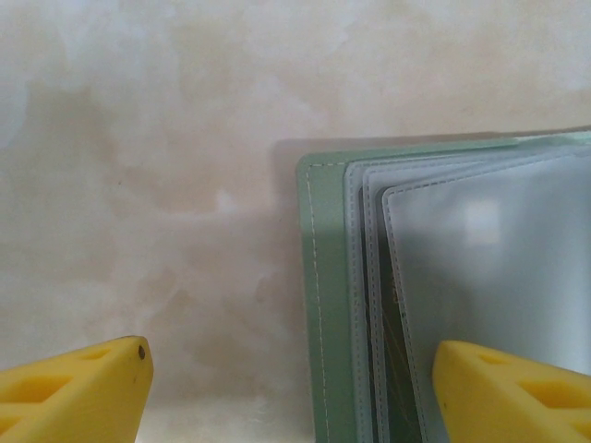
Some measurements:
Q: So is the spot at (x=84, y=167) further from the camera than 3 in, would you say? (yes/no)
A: Yes
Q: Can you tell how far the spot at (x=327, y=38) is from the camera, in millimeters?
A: It's roughly 100 mm from the lens.
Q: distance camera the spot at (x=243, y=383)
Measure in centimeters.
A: Roughly 10.7 cm.
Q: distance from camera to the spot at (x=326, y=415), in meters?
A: The spot at (x=326, y=415) sits about 0.103 m away.
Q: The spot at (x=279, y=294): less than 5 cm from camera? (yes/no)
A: No
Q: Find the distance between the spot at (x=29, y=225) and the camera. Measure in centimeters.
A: Somewhere near 10.9 cm.
